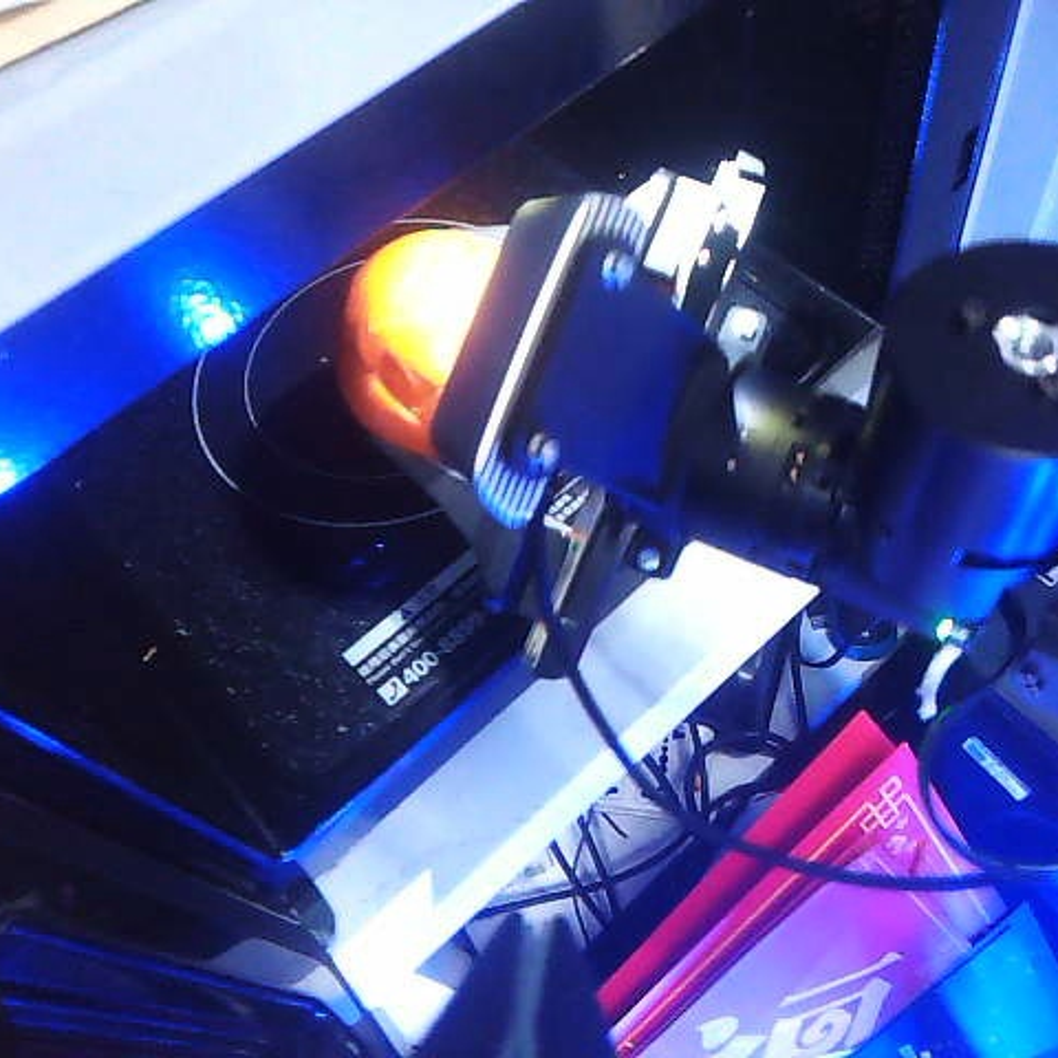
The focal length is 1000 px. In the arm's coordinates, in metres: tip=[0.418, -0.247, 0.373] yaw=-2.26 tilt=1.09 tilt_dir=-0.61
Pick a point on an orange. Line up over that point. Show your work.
Orange: at (413, 331)
Where the gripper would land: below the picture
Error right in the picture ≈ -0.078 m
Error up in the picture ≈ 0.199 m
Picture right, in the arm's axes = (cos(yaw), sin(yaw)) = (cos(-2.26), sin(-2.26)) = (-0.636, -0.772)
Picture up, in the arm's axes = (-sin(yaw), cos(yaw)) = (0.772, -0.636)
Move = error right × picture right + error up × picture up = -0.078 × (-0.636, -0.772) + 0.199 × (0.772, -0.636) = (0.203, -0.066) m
Goal = tip + move = (0.418, -0.247) + (0.203, -0.066) = (0.621, -0.313) m
Distance to move = √(0.203² + (-0.066)²) = 0.213 m
Already lined up (within 0.02 m)? 0.213 ≥ 0.02, so no
